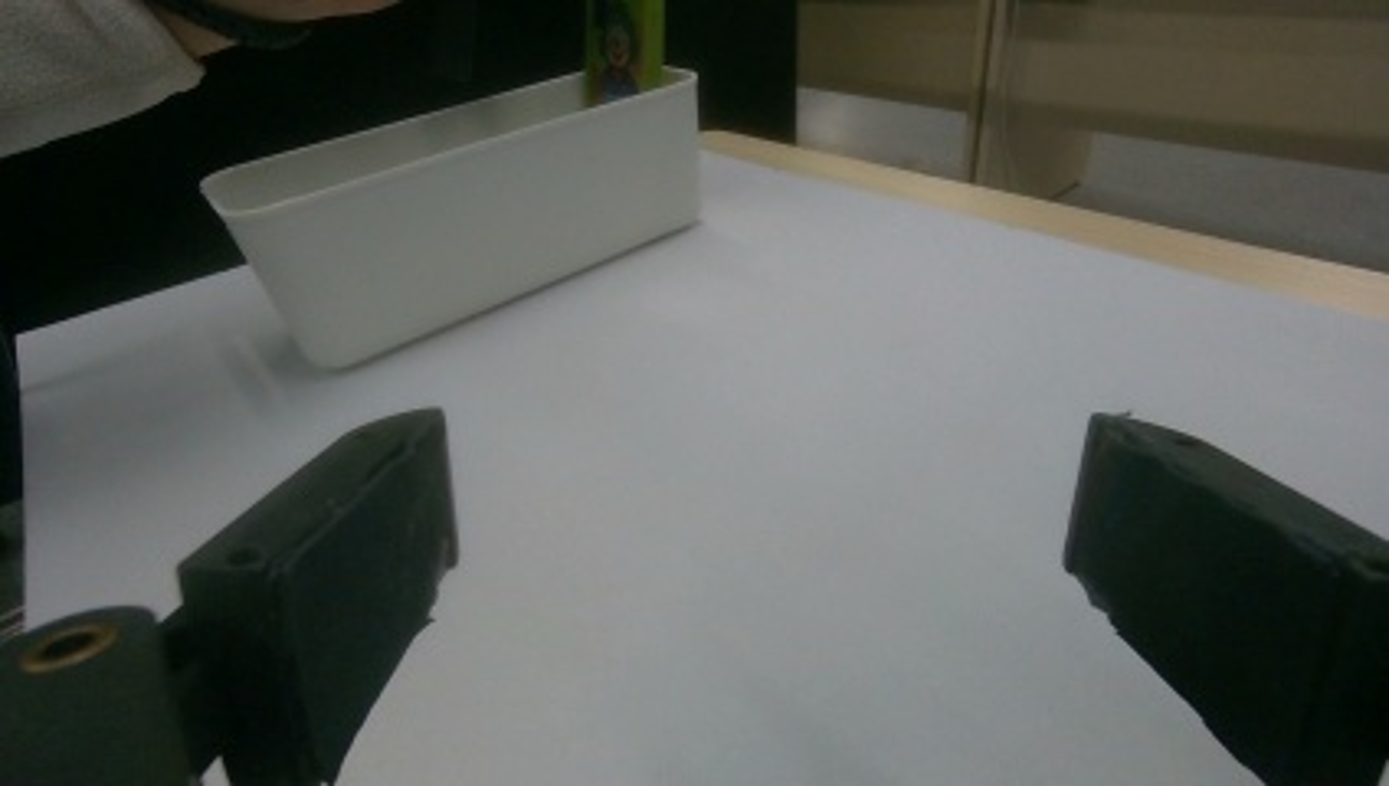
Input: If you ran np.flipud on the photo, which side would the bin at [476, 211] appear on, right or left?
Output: left
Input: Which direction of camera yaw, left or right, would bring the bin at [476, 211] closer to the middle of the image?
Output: left
